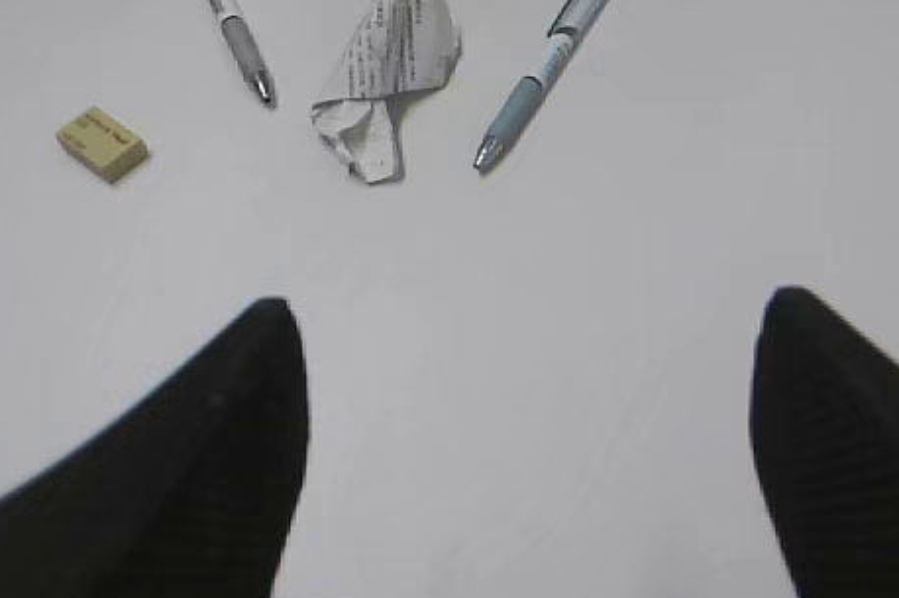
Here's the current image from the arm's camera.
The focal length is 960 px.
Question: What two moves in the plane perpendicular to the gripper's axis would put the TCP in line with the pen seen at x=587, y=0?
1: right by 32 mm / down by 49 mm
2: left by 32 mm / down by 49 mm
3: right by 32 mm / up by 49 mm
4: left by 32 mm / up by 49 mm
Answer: 1

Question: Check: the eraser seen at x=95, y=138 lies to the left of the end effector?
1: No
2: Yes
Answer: 2

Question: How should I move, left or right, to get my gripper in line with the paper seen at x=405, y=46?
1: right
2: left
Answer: 2

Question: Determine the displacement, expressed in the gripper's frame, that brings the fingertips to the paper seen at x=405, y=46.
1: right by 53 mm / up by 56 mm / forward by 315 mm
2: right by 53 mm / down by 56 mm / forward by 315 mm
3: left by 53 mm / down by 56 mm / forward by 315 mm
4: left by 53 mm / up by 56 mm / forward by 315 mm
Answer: 3

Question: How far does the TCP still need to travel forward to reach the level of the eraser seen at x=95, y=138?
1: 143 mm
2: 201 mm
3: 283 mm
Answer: 3

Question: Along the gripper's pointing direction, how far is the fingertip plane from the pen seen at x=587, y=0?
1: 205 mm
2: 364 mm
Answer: 2

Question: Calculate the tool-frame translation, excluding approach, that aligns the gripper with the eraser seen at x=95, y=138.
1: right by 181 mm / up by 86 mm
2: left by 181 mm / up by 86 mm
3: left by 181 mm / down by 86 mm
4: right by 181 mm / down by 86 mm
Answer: 3

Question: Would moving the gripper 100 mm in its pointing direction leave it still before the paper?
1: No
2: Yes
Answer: 2

